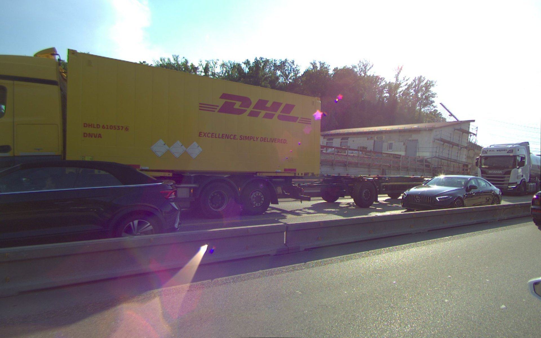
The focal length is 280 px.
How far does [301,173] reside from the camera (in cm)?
973

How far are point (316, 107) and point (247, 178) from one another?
3628 millimetres

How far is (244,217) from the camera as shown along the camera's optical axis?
817 centimetres

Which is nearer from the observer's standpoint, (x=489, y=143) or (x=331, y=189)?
(x=331, y=189)

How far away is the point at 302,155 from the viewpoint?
966 centimetres

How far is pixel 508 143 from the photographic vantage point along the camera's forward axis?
66.6ft

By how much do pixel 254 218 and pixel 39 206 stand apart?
198 inches

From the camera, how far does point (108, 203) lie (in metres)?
4.44

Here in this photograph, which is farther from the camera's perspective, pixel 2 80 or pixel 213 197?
pixel 213 197

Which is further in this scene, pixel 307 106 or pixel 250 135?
pixel 307 106

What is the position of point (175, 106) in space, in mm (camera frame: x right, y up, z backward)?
(-2620, 1670, -7485)

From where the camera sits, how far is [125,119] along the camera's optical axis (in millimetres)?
6885

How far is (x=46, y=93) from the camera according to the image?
20.0 feet

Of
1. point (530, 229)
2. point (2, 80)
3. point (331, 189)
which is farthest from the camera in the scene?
point (331, 189)

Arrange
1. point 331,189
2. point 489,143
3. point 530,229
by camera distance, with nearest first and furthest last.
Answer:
point 530,229 → point 331,189 → point 489,143

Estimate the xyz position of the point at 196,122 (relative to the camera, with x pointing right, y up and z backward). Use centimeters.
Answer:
(-214, 133, -781)

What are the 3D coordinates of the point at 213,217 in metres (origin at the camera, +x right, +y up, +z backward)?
(-1.73, -1.28, -8.07)

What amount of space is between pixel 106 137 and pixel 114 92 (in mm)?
1069

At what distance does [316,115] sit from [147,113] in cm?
559

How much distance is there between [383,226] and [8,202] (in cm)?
687

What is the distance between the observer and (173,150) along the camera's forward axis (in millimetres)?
7501

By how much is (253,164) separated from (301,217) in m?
2.19

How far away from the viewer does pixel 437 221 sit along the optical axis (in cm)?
759
